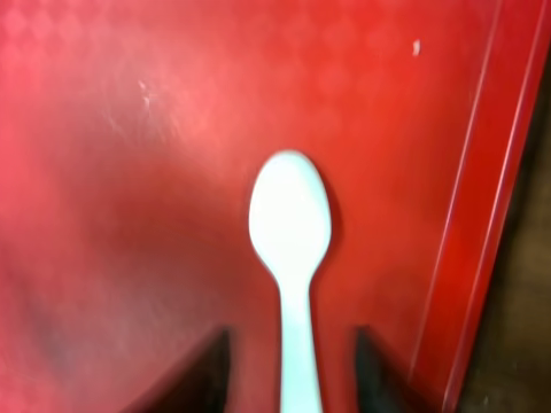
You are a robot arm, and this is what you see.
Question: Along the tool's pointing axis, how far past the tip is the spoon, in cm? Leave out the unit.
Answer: 6.3

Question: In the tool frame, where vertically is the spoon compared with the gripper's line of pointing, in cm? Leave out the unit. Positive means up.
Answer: 0.2

